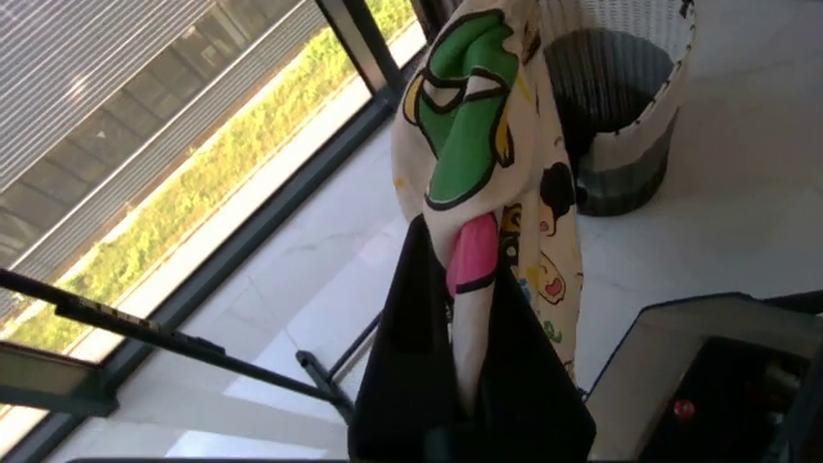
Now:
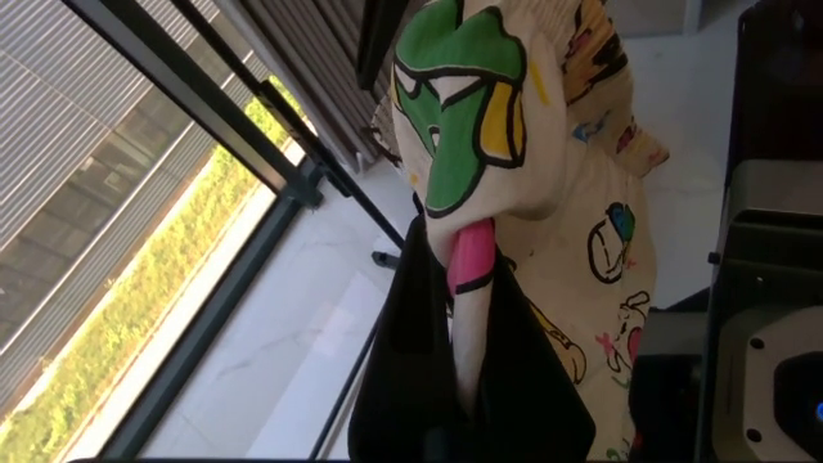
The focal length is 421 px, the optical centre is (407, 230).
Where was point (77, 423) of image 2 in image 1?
[147, 266]
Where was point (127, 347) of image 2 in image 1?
[197, 213]
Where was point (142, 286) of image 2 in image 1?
[217, 161]
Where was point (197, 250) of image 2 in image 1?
[272, 139]
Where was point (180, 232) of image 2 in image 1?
[260, 118]
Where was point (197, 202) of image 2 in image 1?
[280, 93]
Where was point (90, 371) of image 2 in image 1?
[164, 225]
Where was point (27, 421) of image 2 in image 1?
[110, 252]
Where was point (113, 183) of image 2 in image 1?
[209, 56]
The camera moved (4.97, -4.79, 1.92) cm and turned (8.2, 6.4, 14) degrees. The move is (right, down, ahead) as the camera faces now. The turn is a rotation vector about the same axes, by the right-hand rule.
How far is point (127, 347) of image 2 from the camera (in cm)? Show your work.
Match in image 1: (197, 213)
Lens distortion: small
With the camera's turn undone = (197, 213) rotated by (-8.2, -6.4, -14) degrees = (141, 335)
Parallax in x = 141 - 127 = 14 px
Pixels from centre = 141 - 407 = -266 px
Depth = (focal length * move right - pixels from centre * move ahead) / parallax = (421 * 4.97 - (-266) * 1.92) / 14 = (2092.37 - (-510.72)) / 14 = 2603.09 / 14 = 185.9 cm
